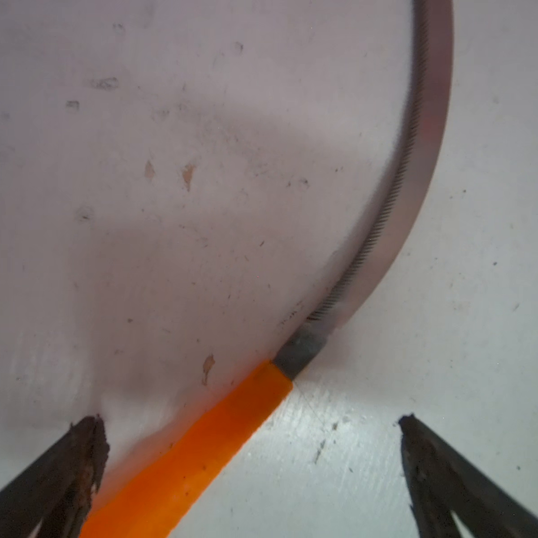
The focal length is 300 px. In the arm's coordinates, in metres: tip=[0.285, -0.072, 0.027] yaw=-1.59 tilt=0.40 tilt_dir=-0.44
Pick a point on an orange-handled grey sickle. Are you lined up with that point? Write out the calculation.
Orange-handled grey sickle: pixel (144, 512)
Spot straight below the gripper: (240, 418)
Gap right in the picture ≈ -0.032 m
Gap up in the picture ≈ -0.027 m
Picture right, in the arm's axes = (cos(yaw), sin(yaw)) = (cos(-1.59), sin(-1.59)) = (-0.019, -1.000)
Picture up, in the arm's axes = (-sin(yaw), cos(yaw)) = (1.000, -0.019)
Move = gap right × picture right + gap up × picture up = -0.032 × (-0.019, -1.000) + (-0.027) × (1.000, -0.019) = (-0.026, 0.033) m
Target = tip + move = (0.285, -0.072) + (-0.026, 0.033) = (0.259, -0.039) m
Length of the move = √((-0.026)² + 0.033²) = 0.042 m
Lined up (within 0.02 m)? 0.042 ≥ 0.02, so no
